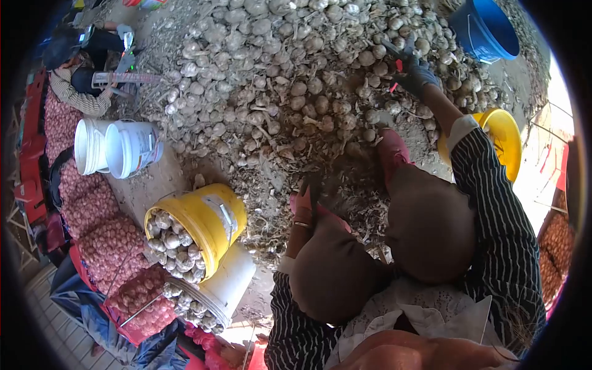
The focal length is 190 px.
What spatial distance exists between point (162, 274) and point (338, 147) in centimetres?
103.4

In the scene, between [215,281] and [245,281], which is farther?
[245,281]

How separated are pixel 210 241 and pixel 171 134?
1.480 ft

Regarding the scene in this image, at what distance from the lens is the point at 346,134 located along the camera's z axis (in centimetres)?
55.5

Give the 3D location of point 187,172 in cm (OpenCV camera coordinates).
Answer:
(-48.7, -4.7, 78.2)

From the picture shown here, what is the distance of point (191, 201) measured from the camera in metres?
0.517

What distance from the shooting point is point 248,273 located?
78.2cm

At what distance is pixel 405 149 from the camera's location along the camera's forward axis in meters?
0.517

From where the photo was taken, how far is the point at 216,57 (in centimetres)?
46.3

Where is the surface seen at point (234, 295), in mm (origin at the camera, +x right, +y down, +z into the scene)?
(-231, 450, 637)

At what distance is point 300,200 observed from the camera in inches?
20.68

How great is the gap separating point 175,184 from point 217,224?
0.469 metres

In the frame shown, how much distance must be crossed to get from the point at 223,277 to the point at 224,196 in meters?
0.317

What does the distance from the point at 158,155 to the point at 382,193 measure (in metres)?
1.017

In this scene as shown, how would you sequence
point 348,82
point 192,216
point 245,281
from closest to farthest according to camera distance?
point 192,216 → point 348,82 → point 245,281

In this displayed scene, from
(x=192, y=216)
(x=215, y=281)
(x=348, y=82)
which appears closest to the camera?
(x=192, y=216)

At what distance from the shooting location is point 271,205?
0.738 metres

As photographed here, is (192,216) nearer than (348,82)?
Yes

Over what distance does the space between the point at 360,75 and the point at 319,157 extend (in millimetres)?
314

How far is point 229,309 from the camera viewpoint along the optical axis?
0.567m

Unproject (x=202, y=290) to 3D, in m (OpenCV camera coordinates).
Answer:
(-0.310, 0.370, 0.523)

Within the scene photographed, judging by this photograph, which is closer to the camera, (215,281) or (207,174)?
(215,281)

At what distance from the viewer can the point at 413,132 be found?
1.723 ft
